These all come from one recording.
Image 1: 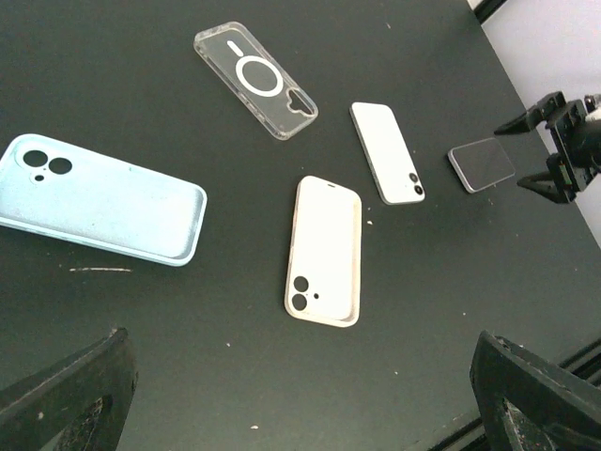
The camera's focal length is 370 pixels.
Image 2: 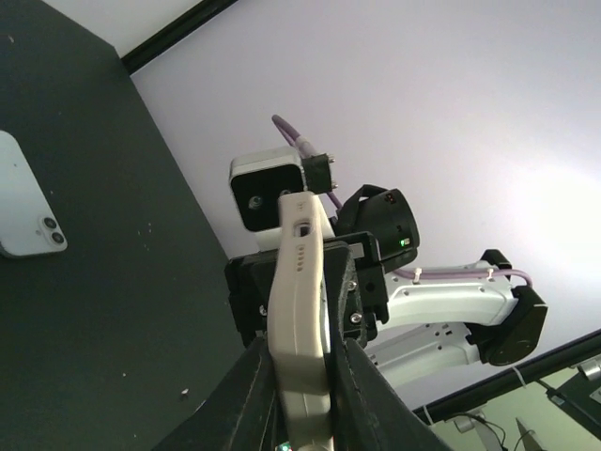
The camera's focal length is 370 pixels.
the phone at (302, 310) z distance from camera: 79 millimetres.
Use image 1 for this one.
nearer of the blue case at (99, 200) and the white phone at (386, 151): The blue case.
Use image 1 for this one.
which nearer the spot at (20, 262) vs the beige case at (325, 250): The spot at (20, 262).
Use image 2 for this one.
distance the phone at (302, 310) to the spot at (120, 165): 590 millimetres.
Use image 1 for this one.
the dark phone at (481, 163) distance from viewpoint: 573 millimetres.
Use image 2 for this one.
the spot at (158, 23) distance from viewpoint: 822 millimetres.
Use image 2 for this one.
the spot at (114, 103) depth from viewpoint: 666 millimetres.
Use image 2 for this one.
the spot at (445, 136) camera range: 771 millimetres.
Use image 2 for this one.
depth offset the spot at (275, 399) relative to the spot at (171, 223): -581 millimetres.
